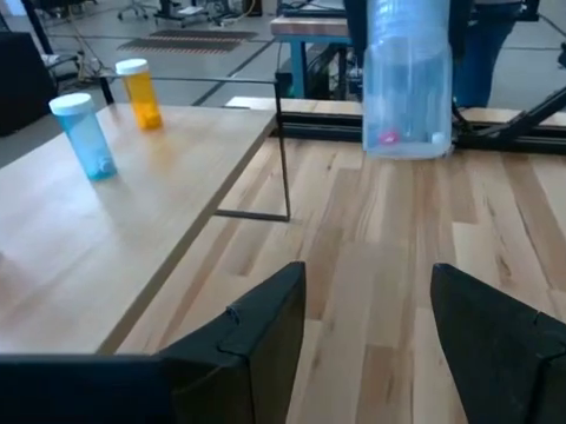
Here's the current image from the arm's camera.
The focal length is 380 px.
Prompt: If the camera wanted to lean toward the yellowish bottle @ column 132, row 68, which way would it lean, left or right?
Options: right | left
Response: left

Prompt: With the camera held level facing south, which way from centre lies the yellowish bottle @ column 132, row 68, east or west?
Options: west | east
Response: east

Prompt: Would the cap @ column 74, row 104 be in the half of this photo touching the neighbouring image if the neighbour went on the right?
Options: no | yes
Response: no

